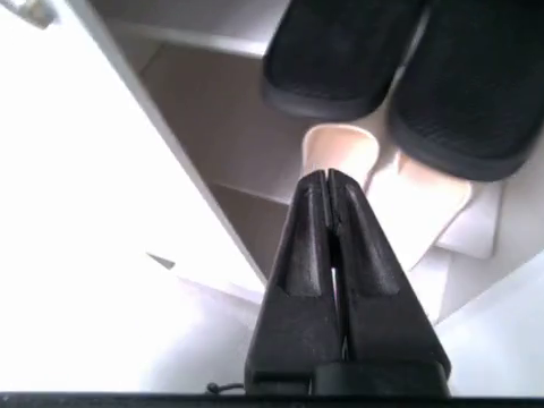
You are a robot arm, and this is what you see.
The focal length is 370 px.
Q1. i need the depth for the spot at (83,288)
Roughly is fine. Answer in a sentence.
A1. The range from the camera to the spot at (83,288) is 92 centimetres.

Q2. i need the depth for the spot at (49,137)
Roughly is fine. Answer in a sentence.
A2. The range from the camera to the spot at (49,137) is 36 centimetres.

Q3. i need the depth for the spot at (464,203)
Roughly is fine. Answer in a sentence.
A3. The range from the camera to the spot at (464,203) is 40 centimetres.

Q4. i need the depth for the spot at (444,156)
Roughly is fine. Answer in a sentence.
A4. The range from the camera to the spot at (444,156) is 18 centimetres.

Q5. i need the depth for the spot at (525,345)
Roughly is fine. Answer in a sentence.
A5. The range from the camera to the spot at (525,345) is 27 centimetres.

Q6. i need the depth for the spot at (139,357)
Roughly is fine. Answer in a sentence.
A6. The range from the camera to the spot at (139,357) is 82 centimetres.

